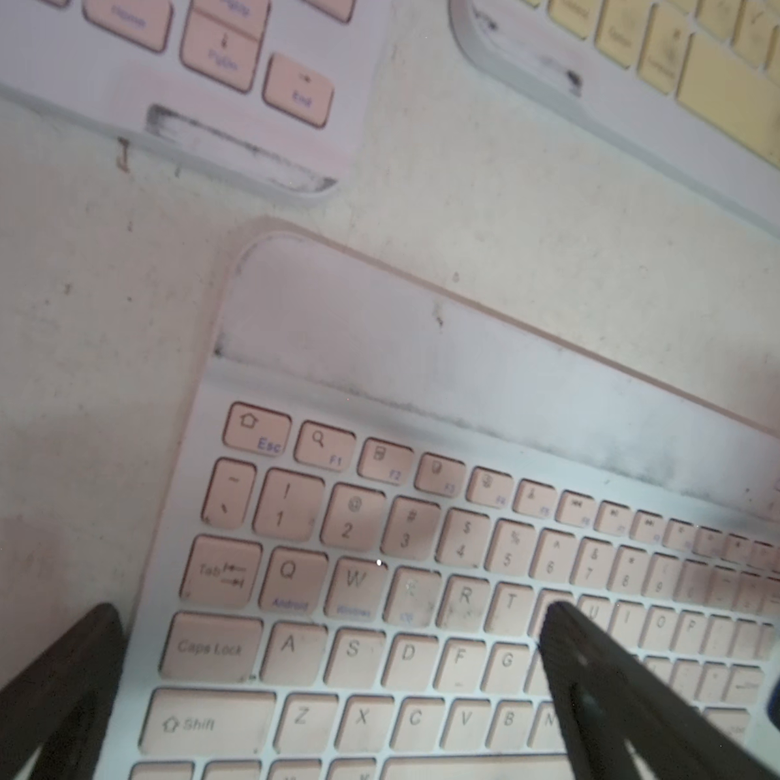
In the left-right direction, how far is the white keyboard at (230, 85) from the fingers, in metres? 0.020 metres left
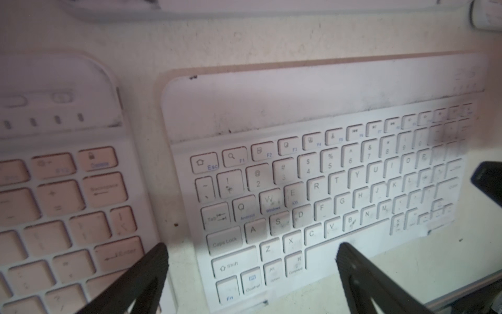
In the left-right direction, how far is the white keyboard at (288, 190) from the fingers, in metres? 0.026 metres right
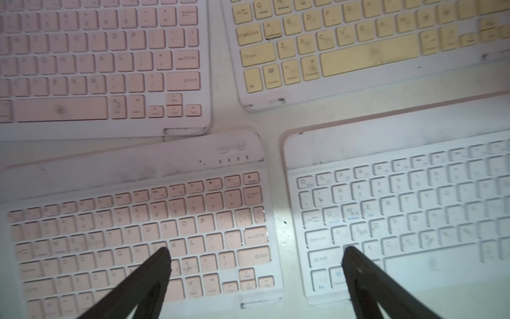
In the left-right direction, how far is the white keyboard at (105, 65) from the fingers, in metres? 0.130 metres left
